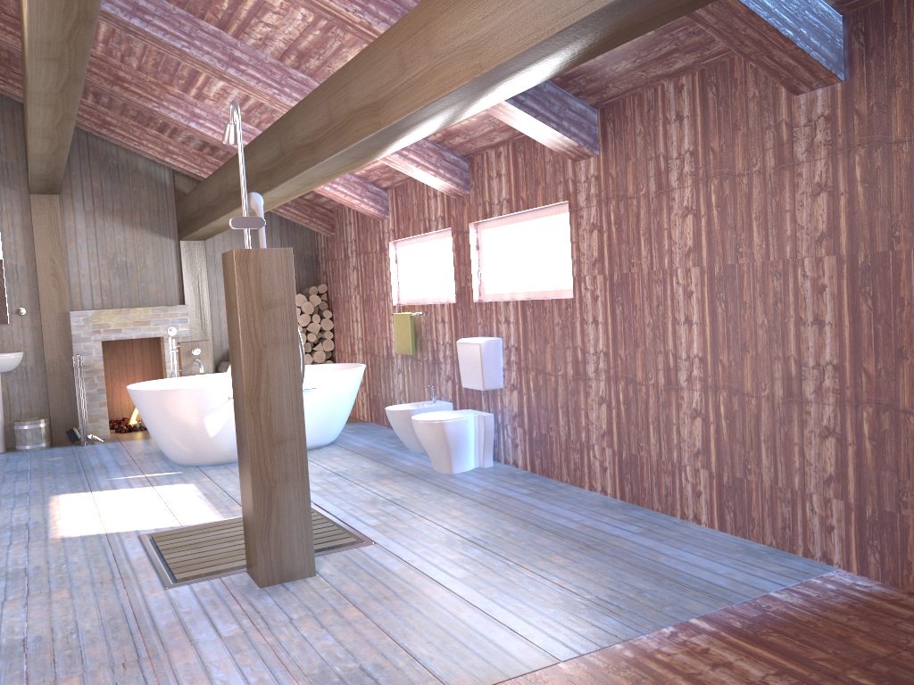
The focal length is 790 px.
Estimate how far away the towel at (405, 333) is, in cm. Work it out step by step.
Opposite edges: (403, 312), (405, 354)
True size ≈ 36.6 cm
Apparent size = sqrt((405 - 403)^2 + (354 - 312)^2) = 42 px
Depth = focal length * true size / apparent size = 790 * 36.6 / 42 = 688.4 cm
